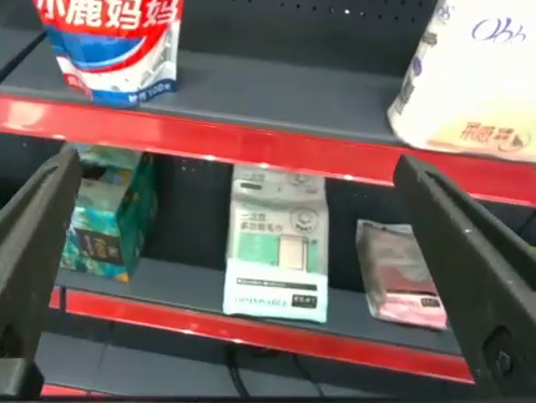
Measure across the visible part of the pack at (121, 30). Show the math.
Actual size: about 12.2 cm
Endpoints: (45, 30), (178, 30)
Size in the image = 178 - 45 = 133 px
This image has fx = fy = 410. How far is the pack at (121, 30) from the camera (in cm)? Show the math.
Distance from the camera = focal length * actual size / size in the image = 410 * 12.2 / 133 = 37.6 cm
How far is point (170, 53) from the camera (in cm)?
39.8
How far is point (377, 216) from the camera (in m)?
0.822
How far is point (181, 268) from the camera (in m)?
0.713
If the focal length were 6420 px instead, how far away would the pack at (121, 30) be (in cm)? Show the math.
Distance from the camera = focal length * actual size / size in the image = 6420 * 12.2 / 133 = 588.9 cm
